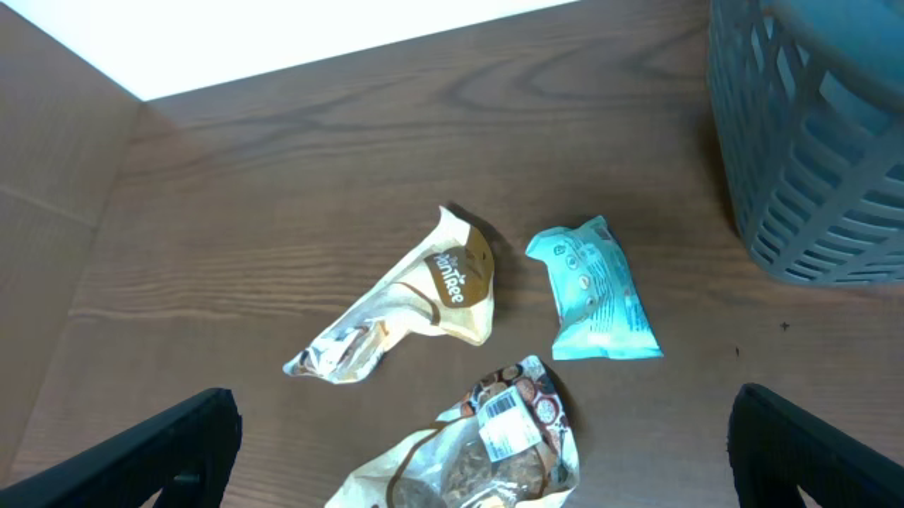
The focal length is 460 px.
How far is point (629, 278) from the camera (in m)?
0.358
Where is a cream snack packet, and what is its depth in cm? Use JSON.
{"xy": [428, 298], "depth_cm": 38.1}
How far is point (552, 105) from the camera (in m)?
0.468
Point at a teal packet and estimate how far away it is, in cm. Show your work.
Position in the image: (603, 330)
Endpoints: (574, 229), (608, 358)
Apparent size = √((608 − 574)² + (358 − 229)²) = 133 px
True size ≈ 10.3 cm
Distance = focal length × true size ÷ apparent size = 460 × 10.3 ÷ 133 = 35.6 cm
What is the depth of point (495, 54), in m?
0.517
